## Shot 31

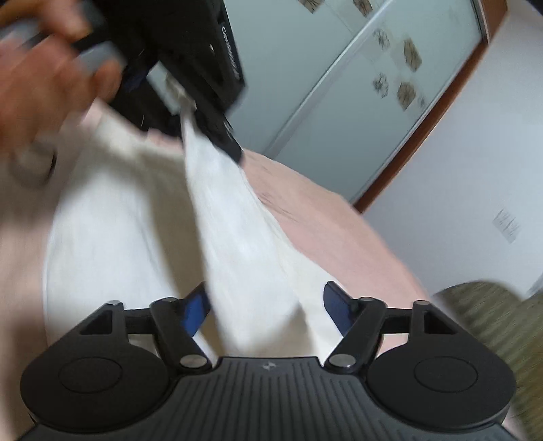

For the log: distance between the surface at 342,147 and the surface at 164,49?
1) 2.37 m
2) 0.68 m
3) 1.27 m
3
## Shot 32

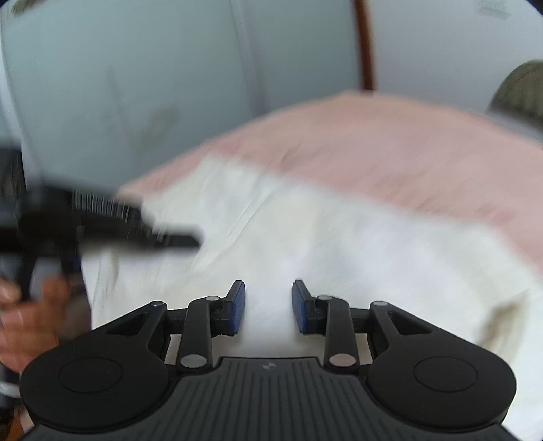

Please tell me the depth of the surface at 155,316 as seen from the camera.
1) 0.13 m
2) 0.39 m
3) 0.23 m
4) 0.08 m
4
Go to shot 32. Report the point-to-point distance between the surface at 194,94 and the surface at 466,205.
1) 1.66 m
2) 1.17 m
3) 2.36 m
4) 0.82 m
4
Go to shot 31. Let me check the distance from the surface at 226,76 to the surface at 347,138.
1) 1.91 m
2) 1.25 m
2
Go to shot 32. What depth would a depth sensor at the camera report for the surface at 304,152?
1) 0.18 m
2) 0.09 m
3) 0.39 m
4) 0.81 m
3
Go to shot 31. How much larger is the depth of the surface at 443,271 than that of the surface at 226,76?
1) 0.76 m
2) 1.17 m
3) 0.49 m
2
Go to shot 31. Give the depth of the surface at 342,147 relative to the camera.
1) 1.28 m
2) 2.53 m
1
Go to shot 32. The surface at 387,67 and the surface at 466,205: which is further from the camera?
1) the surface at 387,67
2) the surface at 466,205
1
